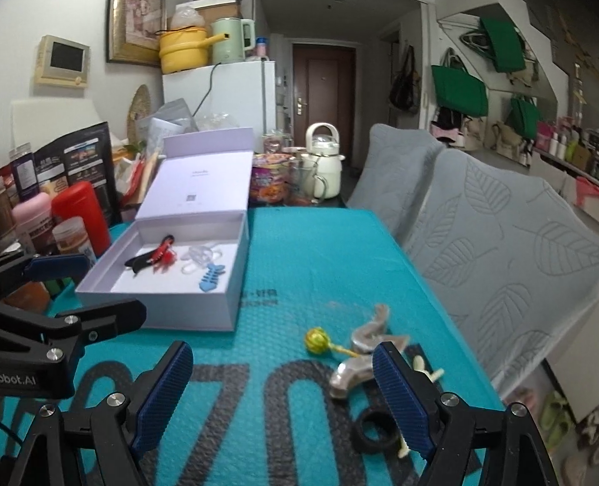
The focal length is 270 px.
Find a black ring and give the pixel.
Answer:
(376, 432)

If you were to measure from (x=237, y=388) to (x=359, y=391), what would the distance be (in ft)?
0.399

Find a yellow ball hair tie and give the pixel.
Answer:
(317, 339)

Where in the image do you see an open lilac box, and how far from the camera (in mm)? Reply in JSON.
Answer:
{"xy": [184, 308], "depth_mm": 277}

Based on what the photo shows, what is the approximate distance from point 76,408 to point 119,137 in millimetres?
932

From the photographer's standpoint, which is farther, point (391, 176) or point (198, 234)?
point (391, 176)

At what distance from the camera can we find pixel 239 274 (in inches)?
13.92

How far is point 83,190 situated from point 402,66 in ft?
8.014

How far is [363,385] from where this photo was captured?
0.775ft

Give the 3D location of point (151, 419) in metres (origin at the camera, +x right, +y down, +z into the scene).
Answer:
(-0.046, 0.054, 0.060)

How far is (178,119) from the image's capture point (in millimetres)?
659

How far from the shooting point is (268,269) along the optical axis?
0.407 metres

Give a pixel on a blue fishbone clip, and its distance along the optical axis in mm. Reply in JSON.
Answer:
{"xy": [211, 278], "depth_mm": 370}

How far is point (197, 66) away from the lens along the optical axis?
0.930 meters

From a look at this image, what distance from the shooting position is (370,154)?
100.1 cm

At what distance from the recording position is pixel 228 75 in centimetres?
96.2

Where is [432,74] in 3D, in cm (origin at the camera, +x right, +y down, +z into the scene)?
(93.7, -119.3, 143.1)

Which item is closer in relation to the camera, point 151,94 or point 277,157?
point 277,157

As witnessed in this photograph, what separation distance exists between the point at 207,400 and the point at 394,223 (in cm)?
68.8

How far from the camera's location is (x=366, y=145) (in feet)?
11.401

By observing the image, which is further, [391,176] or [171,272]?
[391,176]
